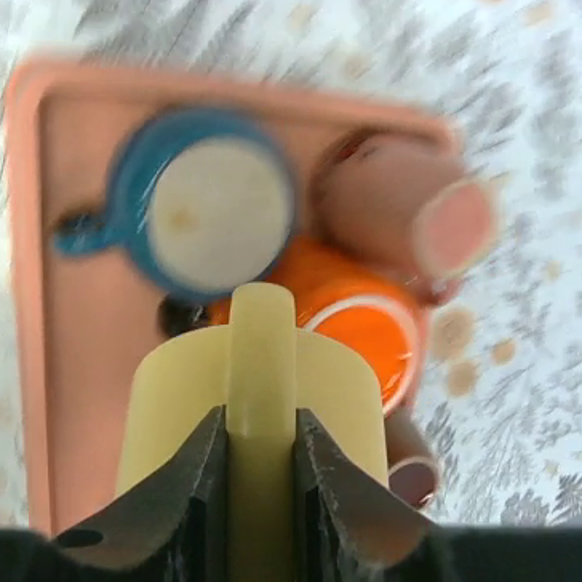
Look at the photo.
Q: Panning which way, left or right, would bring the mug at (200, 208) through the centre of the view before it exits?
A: left
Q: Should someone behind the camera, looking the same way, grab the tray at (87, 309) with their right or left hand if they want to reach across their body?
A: right
